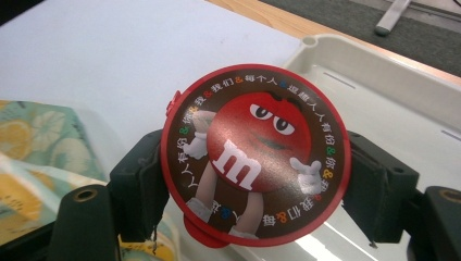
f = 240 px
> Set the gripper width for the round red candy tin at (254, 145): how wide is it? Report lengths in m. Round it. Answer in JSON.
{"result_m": 0.06}
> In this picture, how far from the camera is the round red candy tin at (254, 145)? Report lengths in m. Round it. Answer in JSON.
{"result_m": 0.08}
